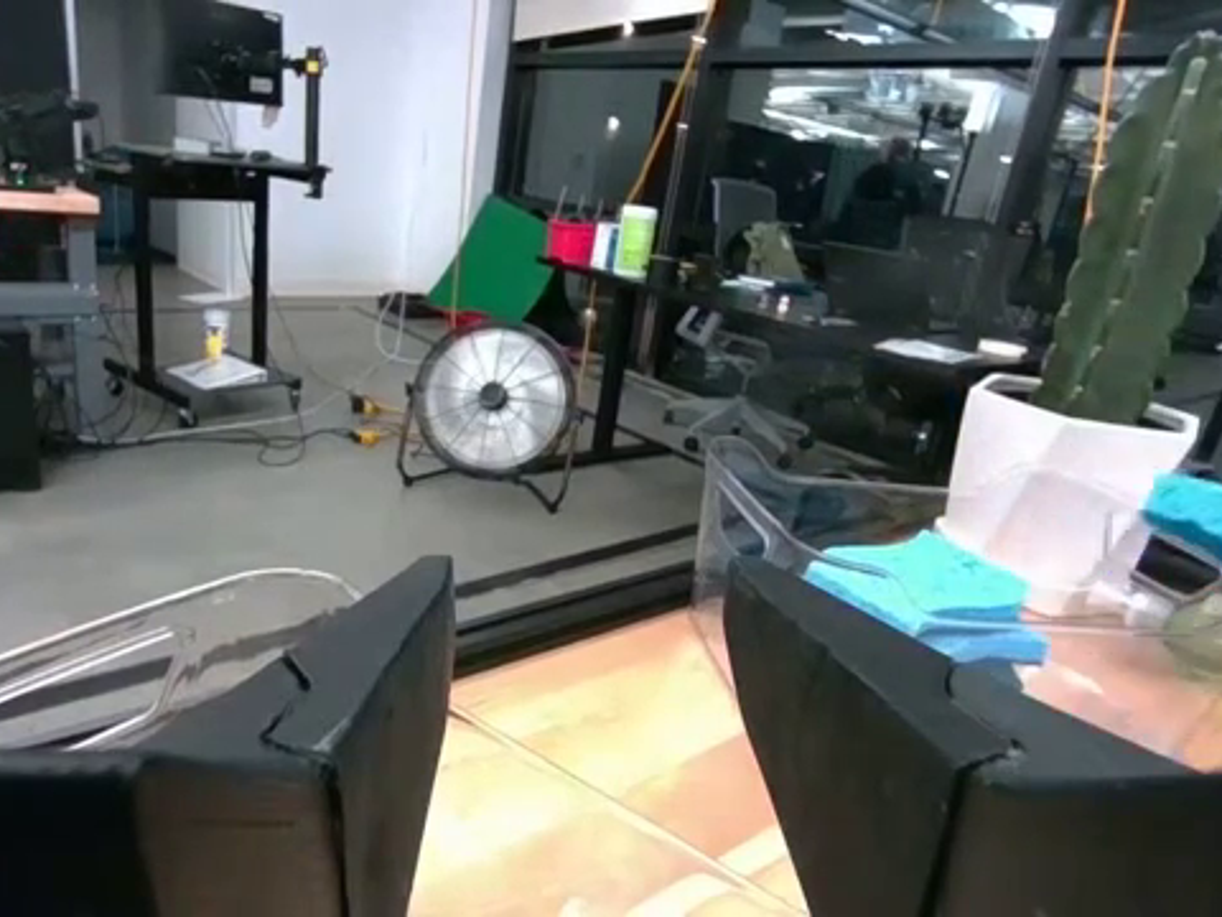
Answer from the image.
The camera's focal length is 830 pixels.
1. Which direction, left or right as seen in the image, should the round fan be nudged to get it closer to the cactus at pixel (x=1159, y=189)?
right
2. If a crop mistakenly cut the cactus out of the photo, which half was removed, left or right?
right
